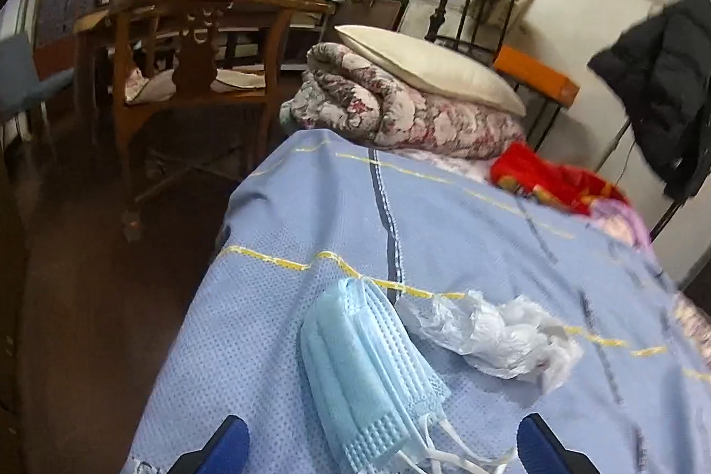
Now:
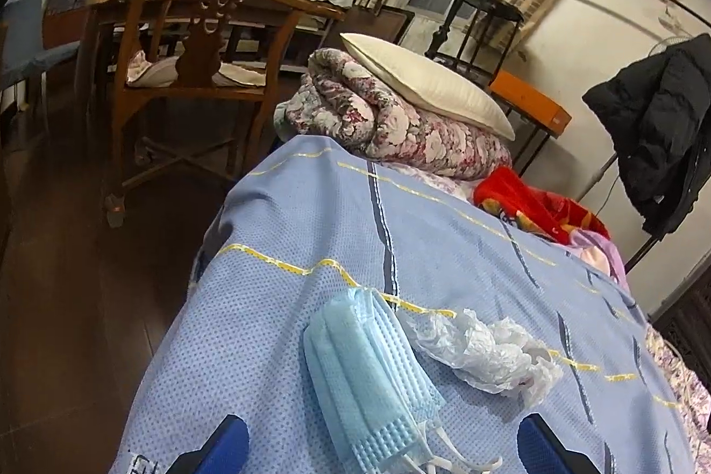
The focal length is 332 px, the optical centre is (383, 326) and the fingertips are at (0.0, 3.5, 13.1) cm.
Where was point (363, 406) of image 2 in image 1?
[351, 403]
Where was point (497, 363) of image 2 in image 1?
[507, 347]
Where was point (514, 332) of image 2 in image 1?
[527, 311]
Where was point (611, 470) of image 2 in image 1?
[640, 453]
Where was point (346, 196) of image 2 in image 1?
[346, 186]
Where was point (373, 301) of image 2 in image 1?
[366, 290]
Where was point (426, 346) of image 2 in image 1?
[431, 333]
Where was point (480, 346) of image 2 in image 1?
[487, 329]
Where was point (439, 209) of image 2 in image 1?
[448, 190]
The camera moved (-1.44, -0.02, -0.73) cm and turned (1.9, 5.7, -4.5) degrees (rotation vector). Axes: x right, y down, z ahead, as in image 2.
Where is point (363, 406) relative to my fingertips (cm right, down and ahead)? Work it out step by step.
Match in image 1: (351, 403)
Lens distortion: small
Corrected for the turn = (351, 403) rotated by (-1.9, -5.7, 4.5) degrees = (310, 412)
Disparity in x = 310 − 363 = -53 px
Pixels from centre = 310 − 383 = -73 px
Depth = (focal length × move right − pixels from centre × move ahead) / disparity = (332 × (-1.44) − (-73) × (-0.73)) / (-53) = (-478.08 − 53.29) / (-53) = -531.37 / (-53) = 10.0 cm
Right of the camera = (x − centre x) × depth / focal length = (363 − 383) × 10.0 / 332 = -0.6 cm
Down from the camera = (y − centre y) × depth / focal length = (406 − 326) × 10.0 / 332 = 2.4 cm
From the fingertips = (right, down, depth) − fingertips = (-0.6, 2.4, 10.0) − (0.0, 3.5, 13.1) = (-0.6, -1.1, -3.1) cm
Would the fingertips close on that exact spot? maybe
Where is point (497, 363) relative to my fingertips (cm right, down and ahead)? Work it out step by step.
Match in image 1: (507, 347)
Lens distortion: small
Corrected for the turn = (507, 347) rotated by (-1.9, -5.7, 4.5) degrees = (469, 365)
Disparity in x = 469 − 497 = -28 px
Pixels from centre = 469 − 383 = 86 px
Depth = (focal length × move right − pixels from centre × move ahead) / disparity = (332 × (-1.44) − 86 × (-0.73)) / (-28) = (-478.08 − (-62.78)) / (-28) = -415.3 / (-28) = 14.8 cm
Right of the camera ≈ 5.3 cm
Down from the camera ≈ 1.8 cm
From the fingertips = (right, down, depth) − fingertips = (5.3, 1.8, 14.8) − (0.0, 3.5, 13.1) = (5.3, -1.7, 1.7) cm
Would the fingertips close on that exact spot? no
